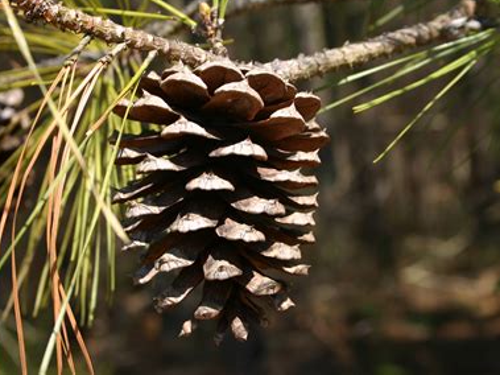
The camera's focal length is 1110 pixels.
> Estimate the distance from the camera to the hanging pine cone seen at (222,189). In centimetres, please. Number only.
40.6
> Ignore everything else; how wide is the hanging pine cone seen at (222,189), in centimetres? Number only.
7.3
